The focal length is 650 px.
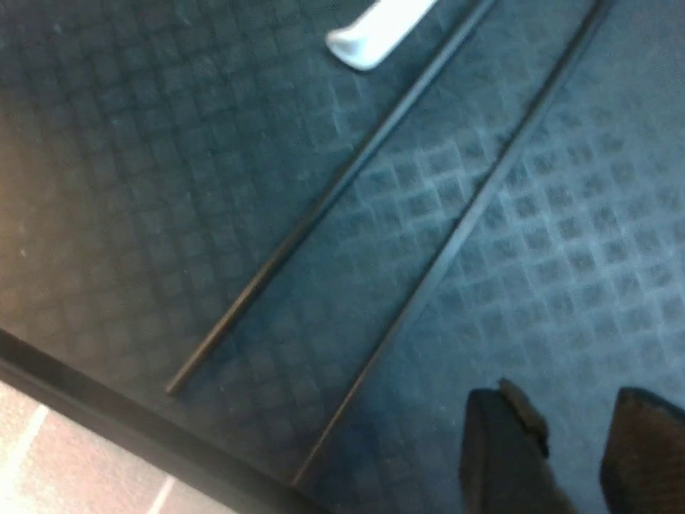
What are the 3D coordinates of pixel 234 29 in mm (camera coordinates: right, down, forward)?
(-36, -77, 219)

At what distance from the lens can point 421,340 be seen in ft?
0.680

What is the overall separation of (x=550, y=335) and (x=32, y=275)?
0.552 ft

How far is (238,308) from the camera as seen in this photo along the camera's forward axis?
20.5 centimetres

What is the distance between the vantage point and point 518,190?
21.1cm

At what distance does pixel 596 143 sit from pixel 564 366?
7.2 cm

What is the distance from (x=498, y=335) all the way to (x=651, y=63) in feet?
0.333

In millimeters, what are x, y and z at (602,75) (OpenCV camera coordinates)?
(84, -59, 216)

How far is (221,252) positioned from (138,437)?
0.210ft

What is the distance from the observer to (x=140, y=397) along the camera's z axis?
0.675ft

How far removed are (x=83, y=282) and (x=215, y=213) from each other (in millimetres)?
49

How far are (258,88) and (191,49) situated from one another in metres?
0.027

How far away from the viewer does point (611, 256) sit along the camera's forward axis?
8.21 inches

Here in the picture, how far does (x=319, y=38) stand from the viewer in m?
0.218

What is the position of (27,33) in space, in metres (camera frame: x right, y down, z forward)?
(-0.107, -0.076, 0.218)

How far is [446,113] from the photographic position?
0.215 m

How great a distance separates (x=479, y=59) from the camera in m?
0.216

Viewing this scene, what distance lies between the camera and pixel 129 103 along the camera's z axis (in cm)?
21.6
